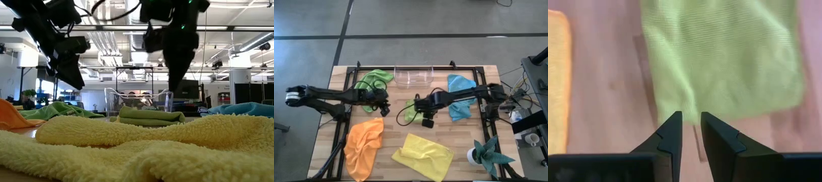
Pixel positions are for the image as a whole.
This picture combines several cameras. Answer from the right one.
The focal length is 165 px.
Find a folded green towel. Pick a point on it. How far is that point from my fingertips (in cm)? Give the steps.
Where the fingertips would meet: pixel (696, 118), depth: about 10.9 cm
Folded green towel: pixel (721, 55), depth: about 16.1 cm
Ahead = object depth - fingertip depth = 16.1 - 10.9 = 5.2 cm
Right of the fingertips: about 3.0 cm
Down from the fingertips: about -5.3 cm
Total distance = sqrt(ahead^2 + right^2 + down^2) = sqrt(5.2^2 + 3.0^2 + (-5.3)^2) = 8.0 cm
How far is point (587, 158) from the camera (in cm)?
3.4
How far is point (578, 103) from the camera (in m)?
0.179
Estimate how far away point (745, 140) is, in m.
0.068
